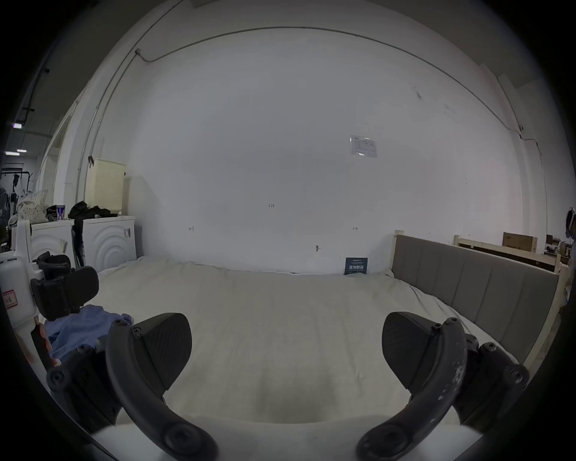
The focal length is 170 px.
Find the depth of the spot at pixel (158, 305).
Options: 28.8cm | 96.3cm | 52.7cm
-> 52.7cm
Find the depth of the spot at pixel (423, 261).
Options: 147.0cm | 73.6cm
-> 73.6cm
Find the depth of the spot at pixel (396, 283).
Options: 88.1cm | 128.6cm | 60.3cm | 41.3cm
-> 88.1cm
